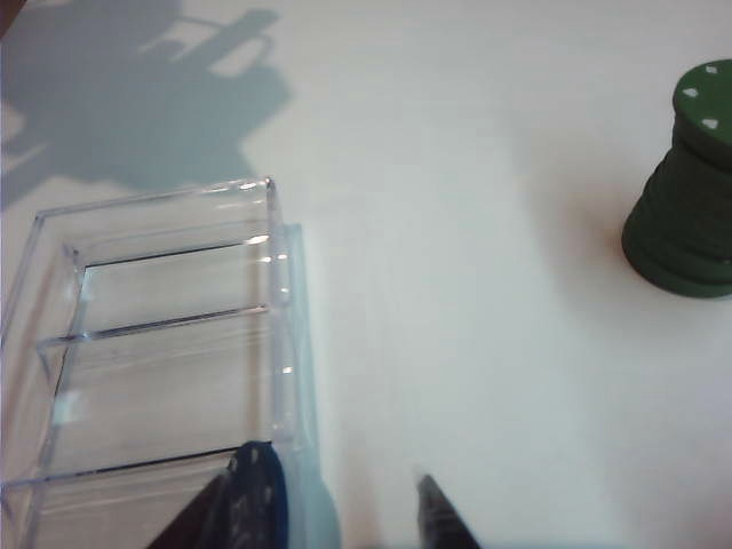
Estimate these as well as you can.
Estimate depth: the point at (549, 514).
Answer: 12.5 cm
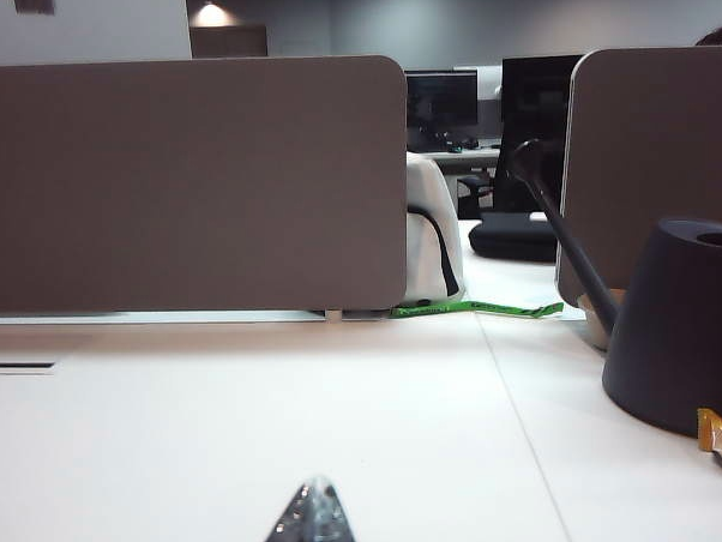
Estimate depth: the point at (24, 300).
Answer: 75.1 cm
